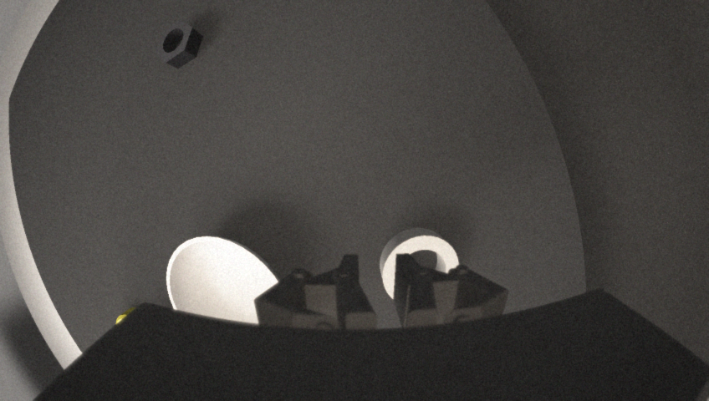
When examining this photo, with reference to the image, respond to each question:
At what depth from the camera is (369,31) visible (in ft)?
0.479

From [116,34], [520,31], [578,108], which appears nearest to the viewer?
[116,34]

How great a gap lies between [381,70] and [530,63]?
1.937 ft

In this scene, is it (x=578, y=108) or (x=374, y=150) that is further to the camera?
(x=578, y=108)

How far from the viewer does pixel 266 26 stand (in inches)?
5.70

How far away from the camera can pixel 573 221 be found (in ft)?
0.543

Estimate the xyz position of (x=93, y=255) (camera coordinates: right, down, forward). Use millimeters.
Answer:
(-290, 61, 173)

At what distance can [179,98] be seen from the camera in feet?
0.499

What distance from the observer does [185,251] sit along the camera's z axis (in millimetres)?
144

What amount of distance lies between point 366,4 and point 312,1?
3.9 cm

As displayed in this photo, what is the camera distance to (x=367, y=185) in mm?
162

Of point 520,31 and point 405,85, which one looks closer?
point 405,85

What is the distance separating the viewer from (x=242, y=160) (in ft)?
0.523

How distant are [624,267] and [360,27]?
0.803 metres

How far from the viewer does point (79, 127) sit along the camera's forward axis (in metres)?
0.152

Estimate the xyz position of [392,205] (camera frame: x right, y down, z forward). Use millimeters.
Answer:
(24, 4, 164)

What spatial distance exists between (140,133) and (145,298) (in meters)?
0.156

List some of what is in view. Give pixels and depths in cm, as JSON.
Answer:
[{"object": "nut", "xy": [173, 40], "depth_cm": 13.7}, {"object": "bowl", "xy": [217, 279], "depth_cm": 16.8}]
